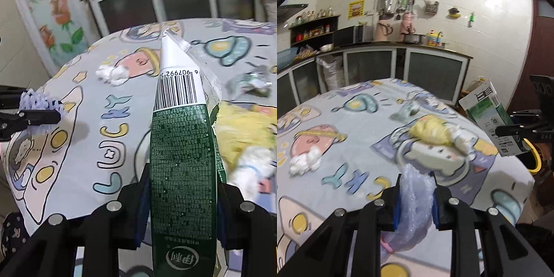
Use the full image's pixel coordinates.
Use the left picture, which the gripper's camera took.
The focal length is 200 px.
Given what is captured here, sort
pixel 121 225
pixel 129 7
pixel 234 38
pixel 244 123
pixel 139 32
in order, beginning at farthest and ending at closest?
pixel 129 7
pixel 139 32
pixel 234 38
pixel 244 123
pixel 121 225

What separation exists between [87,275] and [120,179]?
0.773 ft

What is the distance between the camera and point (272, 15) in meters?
1.13

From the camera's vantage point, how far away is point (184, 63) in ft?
0.31

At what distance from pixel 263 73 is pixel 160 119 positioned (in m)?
0.29

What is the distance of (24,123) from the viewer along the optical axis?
0.20 m

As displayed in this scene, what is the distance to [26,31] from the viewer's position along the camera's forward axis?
167.0cm

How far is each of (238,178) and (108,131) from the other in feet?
0.78

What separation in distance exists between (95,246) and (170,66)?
89 mm

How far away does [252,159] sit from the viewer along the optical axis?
204mm

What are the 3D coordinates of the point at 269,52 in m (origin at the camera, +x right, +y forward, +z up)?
(0.308, 0.364, 0.206)

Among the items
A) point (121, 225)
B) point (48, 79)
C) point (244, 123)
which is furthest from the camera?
point (48, 79)

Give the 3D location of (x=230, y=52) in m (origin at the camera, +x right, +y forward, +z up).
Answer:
(0.216, 0.409, 0.208)

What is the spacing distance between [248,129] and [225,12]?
1.65m

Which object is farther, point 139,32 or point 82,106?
point 139,32

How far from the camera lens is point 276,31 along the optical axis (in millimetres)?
413

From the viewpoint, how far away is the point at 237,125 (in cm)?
24.3

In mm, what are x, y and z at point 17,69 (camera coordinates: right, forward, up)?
(-1240, 1614, 618)

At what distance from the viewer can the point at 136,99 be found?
0.40 metres

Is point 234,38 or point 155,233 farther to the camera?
point 234,38

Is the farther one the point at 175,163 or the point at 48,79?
the point at 48,79

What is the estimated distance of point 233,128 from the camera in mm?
240

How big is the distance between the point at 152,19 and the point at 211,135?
60.76 inches
